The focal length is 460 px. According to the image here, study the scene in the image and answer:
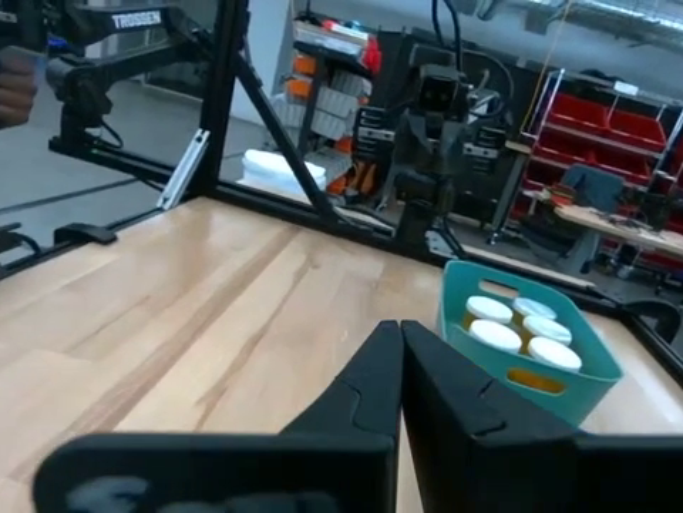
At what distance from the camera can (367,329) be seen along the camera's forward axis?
493mm

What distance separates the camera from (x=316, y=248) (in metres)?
0.690

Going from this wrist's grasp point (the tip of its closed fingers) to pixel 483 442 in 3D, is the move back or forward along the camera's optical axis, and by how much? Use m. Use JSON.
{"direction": "back", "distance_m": 0.054}

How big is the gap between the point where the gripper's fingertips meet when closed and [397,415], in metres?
0.046

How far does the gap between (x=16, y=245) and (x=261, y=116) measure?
40.5 cm

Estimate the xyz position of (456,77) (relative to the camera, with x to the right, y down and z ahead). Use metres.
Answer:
(0.136, -0.211, 0.540)

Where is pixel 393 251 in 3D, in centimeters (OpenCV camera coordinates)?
(8.6, -0.8, 75.7)

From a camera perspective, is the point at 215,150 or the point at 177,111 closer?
the point at 215,150

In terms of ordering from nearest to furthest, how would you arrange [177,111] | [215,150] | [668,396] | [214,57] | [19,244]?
[19,244] < [668,396] < [214,57] < [215,150] < [177,111]

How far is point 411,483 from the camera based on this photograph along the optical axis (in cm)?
30.8

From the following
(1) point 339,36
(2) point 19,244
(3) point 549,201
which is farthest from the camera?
(3) point 549,201

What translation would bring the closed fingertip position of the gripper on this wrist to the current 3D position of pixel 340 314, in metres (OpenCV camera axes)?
(-0.014, 0.045, 0.403)

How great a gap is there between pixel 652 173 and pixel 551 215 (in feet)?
4.809

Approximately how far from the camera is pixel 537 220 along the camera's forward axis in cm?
313.9

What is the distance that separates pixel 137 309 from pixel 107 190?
3.153m

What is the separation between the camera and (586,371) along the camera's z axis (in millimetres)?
403

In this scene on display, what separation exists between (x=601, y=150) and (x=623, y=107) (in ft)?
1.727

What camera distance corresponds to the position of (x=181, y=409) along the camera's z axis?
320 mm

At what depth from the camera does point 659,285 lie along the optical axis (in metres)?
3.749

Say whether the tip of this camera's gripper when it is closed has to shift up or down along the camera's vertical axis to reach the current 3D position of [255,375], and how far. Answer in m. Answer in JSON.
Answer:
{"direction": "down", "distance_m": 0.077}

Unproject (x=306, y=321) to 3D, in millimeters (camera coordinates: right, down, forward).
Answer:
(-36, 67, 477)

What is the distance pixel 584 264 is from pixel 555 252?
220 millimetres

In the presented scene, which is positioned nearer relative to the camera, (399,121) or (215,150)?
(399,121)

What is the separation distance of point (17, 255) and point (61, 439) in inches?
10.19

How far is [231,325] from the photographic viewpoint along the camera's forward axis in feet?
1.427

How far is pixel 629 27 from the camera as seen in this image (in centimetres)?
427.6

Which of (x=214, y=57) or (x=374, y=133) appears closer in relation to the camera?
(x=374, y=133)
